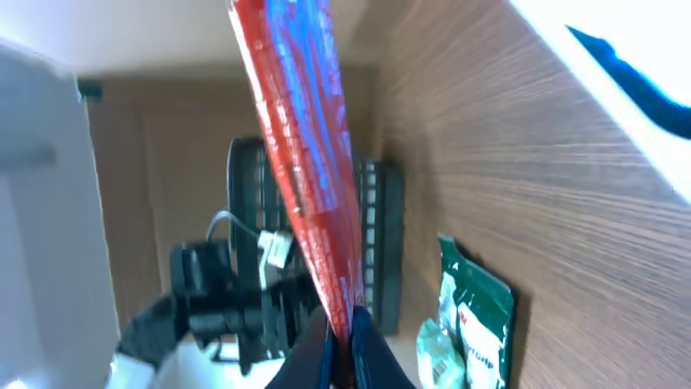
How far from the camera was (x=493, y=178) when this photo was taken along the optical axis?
11.02 inches

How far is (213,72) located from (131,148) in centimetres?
27.2

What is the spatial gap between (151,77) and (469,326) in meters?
0.842

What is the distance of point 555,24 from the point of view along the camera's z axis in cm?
20.7

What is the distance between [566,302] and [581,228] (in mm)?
44

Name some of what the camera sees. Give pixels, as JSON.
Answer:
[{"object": "red packet", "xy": [302, 151]}]

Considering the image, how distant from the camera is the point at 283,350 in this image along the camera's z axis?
37.4 cm

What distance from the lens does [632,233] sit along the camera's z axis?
0.156 metres

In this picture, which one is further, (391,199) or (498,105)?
(391,199)

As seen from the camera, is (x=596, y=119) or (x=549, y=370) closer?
(x=596, y=119)

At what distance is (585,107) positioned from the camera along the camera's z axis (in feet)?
0.604

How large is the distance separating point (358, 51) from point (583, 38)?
728mm

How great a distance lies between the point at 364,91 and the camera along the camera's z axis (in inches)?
34.50

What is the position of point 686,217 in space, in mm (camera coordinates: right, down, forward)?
(133, 9, 134)

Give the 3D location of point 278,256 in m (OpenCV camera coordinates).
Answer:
(-0.079, 0.078, 0.432)

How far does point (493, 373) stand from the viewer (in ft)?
0.843

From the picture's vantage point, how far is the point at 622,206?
0.161m

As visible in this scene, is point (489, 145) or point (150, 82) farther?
point (150, 82)
